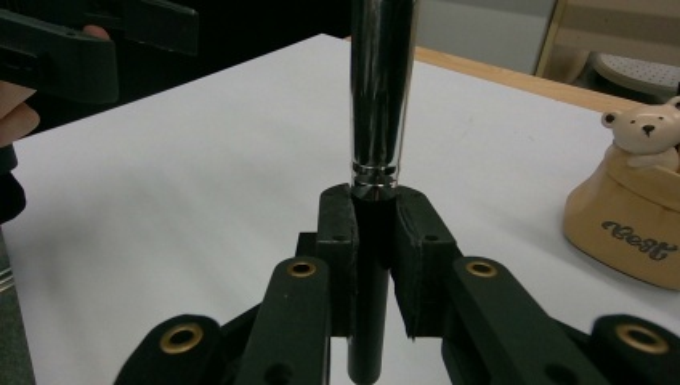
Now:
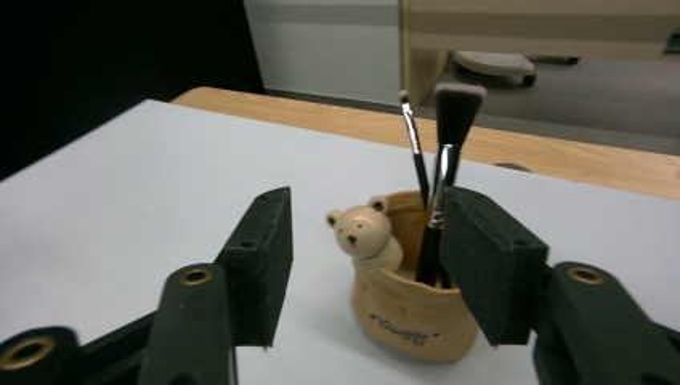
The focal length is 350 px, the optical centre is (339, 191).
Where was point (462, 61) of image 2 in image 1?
[603, 71]
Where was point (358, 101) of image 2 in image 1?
hidden
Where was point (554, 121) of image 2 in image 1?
out of view
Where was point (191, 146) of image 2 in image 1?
hidden
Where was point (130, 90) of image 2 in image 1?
[273, 36]
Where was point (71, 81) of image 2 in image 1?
[232, 17]
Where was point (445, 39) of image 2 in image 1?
[599, 39]
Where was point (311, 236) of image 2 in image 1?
[503, 164]
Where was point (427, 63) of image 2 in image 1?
[563, 67]
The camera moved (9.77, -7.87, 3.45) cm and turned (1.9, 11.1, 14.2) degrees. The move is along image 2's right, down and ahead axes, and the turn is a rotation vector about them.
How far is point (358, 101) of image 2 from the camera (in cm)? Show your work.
In image 1: hidden, so can't triangulate
Depth ≈ 163.7 cm
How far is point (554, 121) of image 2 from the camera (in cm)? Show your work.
In image 1: out of view, so can't triangulate
Depth ≈ 143.1 cm
